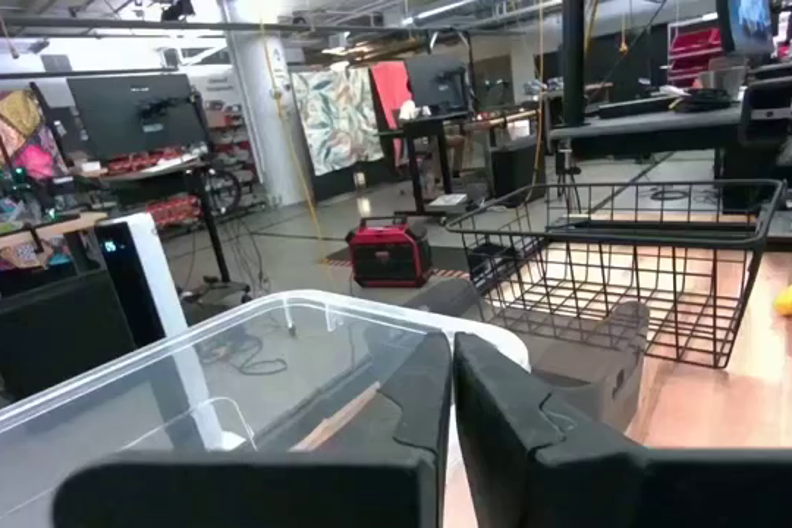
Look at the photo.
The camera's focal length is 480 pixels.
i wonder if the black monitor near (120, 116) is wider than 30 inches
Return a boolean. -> False
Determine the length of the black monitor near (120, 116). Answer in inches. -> 21.8
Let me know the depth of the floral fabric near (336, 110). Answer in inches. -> 151.8
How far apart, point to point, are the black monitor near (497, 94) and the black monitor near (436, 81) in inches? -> 36.5
